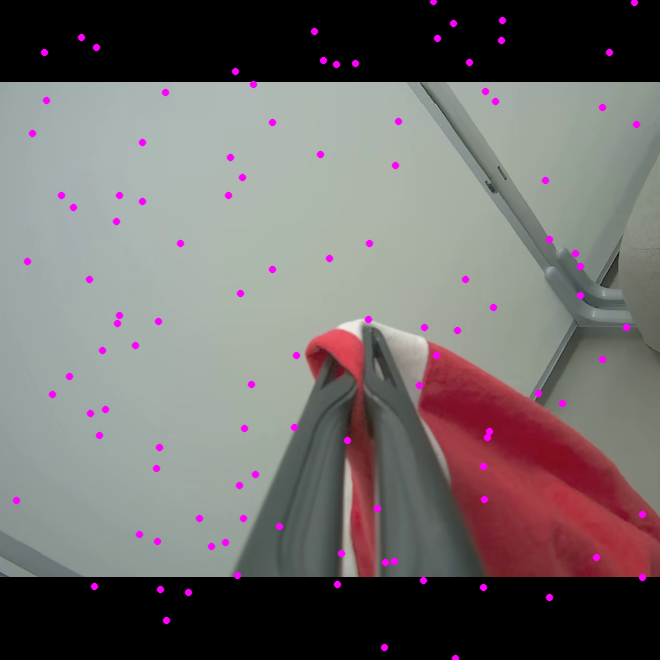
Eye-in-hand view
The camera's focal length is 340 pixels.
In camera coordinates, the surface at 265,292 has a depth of 20 in.
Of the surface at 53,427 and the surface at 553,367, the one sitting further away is the surface at 553,367.
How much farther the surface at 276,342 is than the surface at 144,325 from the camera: 3 in.
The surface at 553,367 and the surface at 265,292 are 26 in apart.
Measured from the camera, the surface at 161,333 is 18 in away.
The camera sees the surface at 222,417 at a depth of 19 in.
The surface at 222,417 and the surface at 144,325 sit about 6 in from each other.
